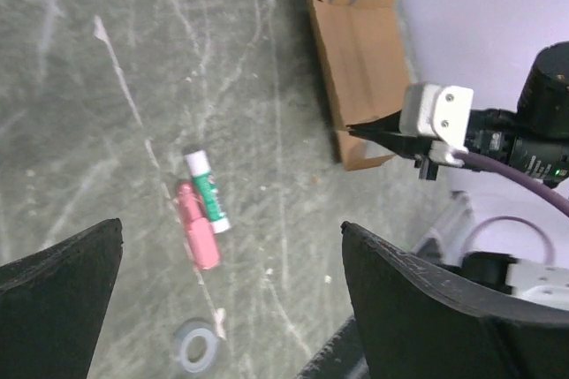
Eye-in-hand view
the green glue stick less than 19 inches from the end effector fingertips Yes
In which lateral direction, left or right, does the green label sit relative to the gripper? left
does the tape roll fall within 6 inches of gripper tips No
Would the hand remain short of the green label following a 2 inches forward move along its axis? Yes
